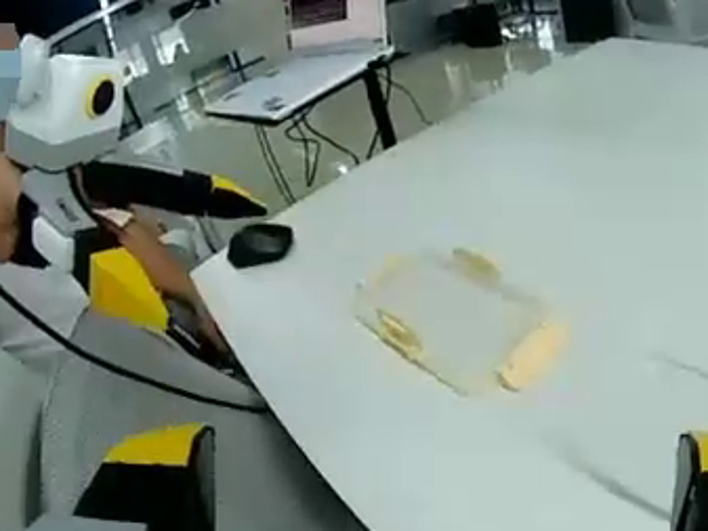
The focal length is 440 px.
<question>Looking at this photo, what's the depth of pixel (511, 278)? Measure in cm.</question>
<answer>38.9 centimetres</answer>
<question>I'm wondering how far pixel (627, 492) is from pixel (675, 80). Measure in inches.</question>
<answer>30.7 inches</answer>
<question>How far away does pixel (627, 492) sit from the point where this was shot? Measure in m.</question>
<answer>0.205 metres</answer>
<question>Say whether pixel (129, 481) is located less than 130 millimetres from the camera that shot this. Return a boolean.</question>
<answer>true</answer>
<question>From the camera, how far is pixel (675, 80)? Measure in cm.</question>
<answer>62.0 centimetres</answer>
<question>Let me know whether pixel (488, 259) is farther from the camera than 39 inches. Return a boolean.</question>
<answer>false</answer>
